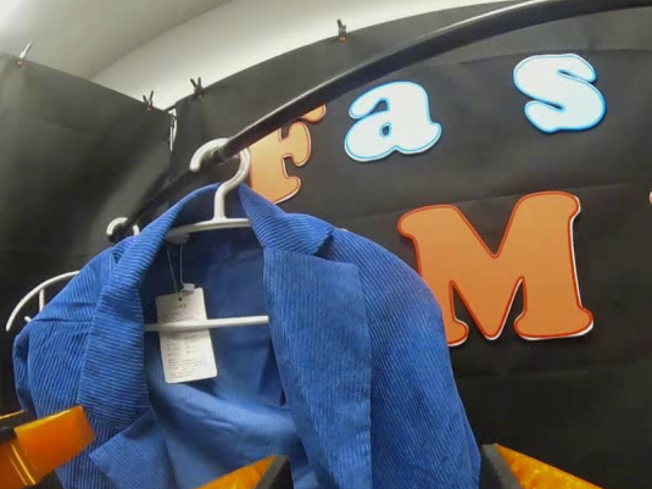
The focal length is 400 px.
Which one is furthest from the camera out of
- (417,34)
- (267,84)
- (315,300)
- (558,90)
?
(267,84)

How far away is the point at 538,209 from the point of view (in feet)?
2.103

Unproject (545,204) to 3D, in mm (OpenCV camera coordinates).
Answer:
(402, -96, 635)

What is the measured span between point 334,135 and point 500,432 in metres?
0.828

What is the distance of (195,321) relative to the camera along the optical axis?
337mm

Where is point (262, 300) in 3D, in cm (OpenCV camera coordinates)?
(-5.9, 5.8, 35.2)

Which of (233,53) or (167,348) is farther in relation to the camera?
(233,53)

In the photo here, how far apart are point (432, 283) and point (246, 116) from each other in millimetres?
754

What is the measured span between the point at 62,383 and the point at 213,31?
172.9cm

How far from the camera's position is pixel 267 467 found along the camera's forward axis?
0.123 meters

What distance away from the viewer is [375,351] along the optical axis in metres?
0.313

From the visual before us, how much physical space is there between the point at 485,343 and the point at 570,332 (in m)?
0.164

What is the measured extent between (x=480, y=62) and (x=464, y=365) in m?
0.770

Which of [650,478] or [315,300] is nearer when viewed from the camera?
[315,300]

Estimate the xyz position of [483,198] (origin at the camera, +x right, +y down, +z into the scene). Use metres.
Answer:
(0.299, -0.108, 0.700)

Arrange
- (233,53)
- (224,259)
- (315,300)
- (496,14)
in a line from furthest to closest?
(233,53), (224,259), (315,300), (496,14)

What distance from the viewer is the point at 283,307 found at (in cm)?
29.6

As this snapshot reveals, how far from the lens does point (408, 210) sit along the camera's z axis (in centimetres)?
77.1

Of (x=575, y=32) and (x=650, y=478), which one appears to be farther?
(x=575, y=32)

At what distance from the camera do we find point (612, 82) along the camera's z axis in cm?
60.5

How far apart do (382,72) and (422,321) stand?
23.3cm

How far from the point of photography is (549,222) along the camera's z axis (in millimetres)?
627

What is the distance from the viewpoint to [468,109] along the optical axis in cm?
75.9
